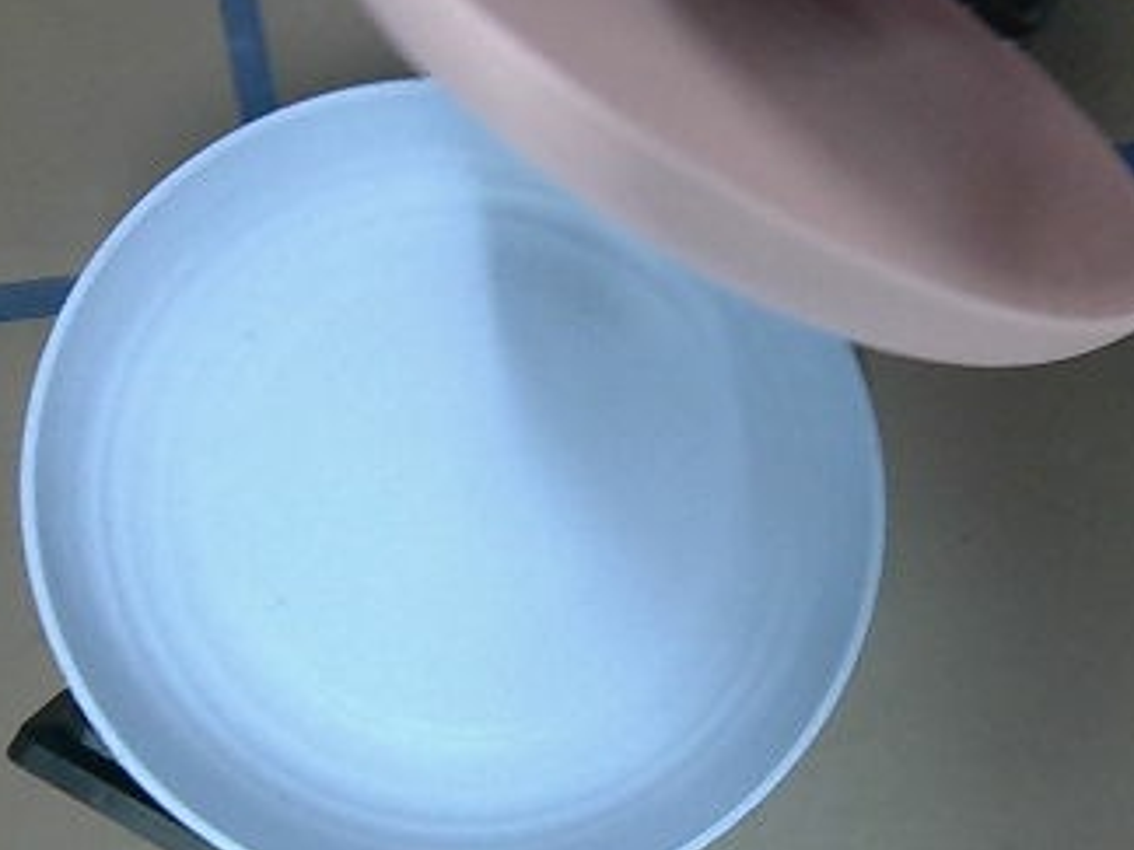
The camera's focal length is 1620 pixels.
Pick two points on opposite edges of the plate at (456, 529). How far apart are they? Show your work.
Real size ≈ 19.8 cm
Opposite edges: (68, 306), (792, 758)
Size in pixels = √((792 - 68)² + (758 - 306)²) = 854 px
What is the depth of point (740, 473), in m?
0.418
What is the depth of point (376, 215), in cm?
40.5
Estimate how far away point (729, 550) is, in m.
0.418
